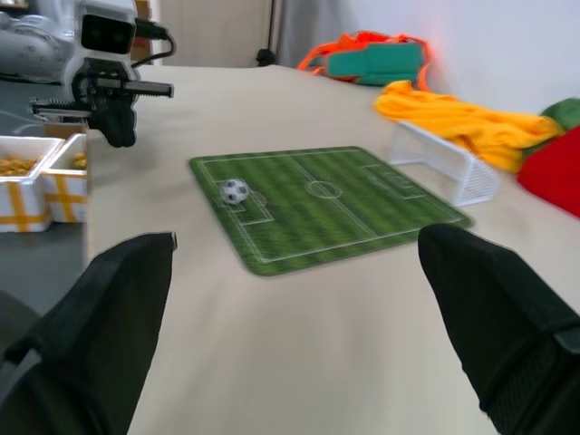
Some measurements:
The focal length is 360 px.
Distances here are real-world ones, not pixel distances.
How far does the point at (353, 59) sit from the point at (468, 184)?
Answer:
That's roughly 0.589 m.
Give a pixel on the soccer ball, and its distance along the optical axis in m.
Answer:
(234, 191), 0.324 m
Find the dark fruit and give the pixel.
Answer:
I can't answer that: there isn't a dark fruit in the photo.
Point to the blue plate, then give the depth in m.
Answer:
I can't spot any blue plate.
